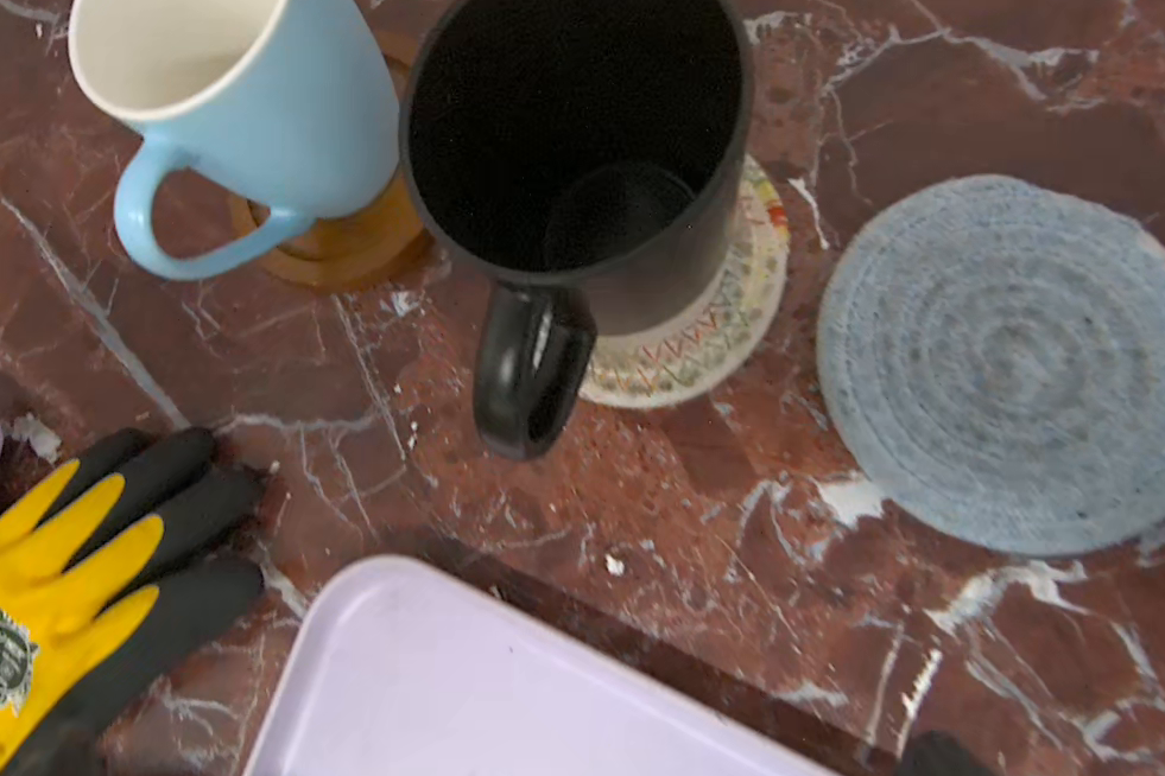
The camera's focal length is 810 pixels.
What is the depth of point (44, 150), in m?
0.414
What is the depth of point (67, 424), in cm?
36.0
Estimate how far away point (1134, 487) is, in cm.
22.3
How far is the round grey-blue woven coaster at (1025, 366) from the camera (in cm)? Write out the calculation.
Physical size ~ 10.5 cm
Edge pixels: (971, 542), (1076, 197)
Apparent size = sqrt((1076 - 971)**2 + (542 - 197)**2) = 361 px
Distance = focal length * physical size / apparent size = 810 * 10.5 / 361 = 23.6 cm
